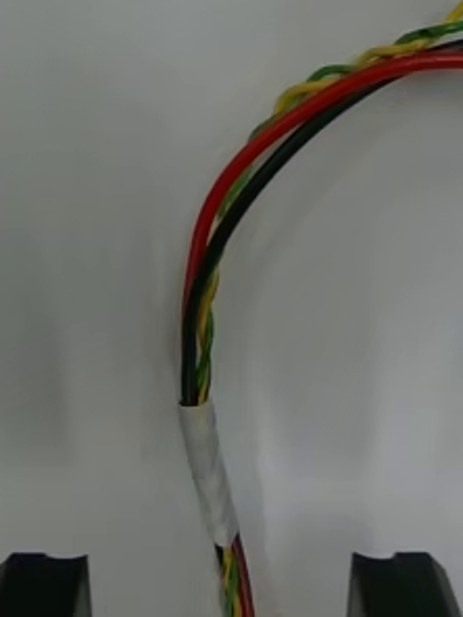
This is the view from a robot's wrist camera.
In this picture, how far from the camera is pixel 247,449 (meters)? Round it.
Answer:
0.12 meters.
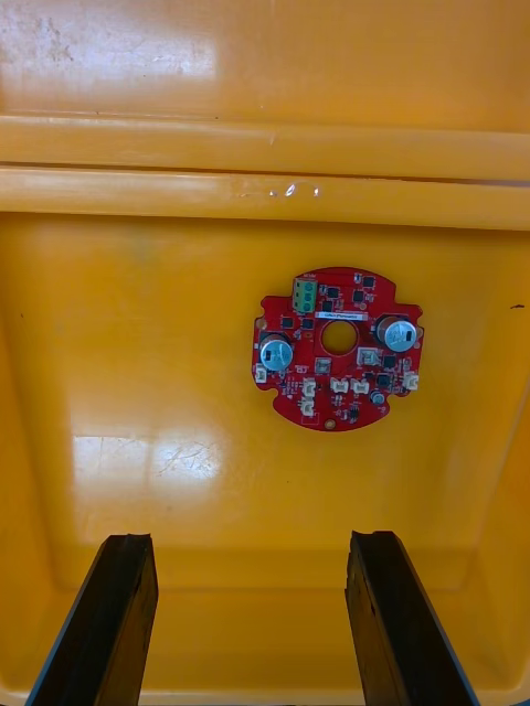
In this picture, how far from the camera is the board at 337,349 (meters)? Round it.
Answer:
0.23 meters.
